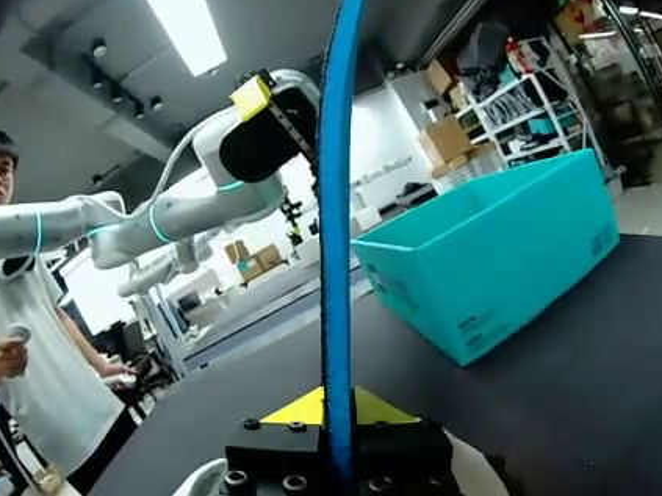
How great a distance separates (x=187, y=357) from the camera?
1.180 metres

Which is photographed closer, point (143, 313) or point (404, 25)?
point (143, 313)

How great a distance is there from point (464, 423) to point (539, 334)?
0.131m

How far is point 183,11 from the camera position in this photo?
4.697 ft

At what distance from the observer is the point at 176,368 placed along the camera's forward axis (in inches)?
76.46

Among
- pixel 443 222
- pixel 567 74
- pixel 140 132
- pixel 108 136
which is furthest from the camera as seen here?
pixel 108 136

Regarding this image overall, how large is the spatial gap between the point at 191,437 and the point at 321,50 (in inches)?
205.38

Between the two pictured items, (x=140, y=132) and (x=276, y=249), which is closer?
(x=140, y=132)

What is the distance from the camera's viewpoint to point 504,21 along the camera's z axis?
2.572 metres

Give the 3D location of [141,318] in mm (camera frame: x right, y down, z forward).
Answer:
(-1281, 454, 1919)

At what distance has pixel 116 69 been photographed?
8.060ft

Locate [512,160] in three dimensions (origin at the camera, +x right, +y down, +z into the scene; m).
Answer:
(2.142, -1.075, 3.397)

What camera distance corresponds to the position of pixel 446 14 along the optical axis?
3.281 m

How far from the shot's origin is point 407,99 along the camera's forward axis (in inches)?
188.49

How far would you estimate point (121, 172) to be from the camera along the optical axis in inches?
178.21

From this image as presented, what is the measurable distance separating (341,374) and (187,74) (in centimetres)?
432.2

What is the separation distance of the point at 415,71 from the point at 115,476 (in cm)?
579.4

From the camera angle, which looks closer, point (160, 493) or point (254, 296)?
point (160, 493)

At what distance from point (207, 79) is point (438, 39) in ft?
10.775

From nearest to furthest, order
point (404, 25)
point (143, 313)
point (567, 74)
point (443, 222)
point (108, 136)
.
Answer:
point (443, 222) → point (143, 313) → point (567, 74) → point (108, 136) → point (404, 25)

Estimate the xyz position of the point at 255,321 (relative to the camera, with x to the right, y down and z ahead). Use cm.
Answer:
(-28.8, 27.9, 121.4)

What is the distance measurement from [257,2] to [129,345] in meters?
3.462

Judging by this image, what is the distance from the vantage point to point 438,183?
263.6cm
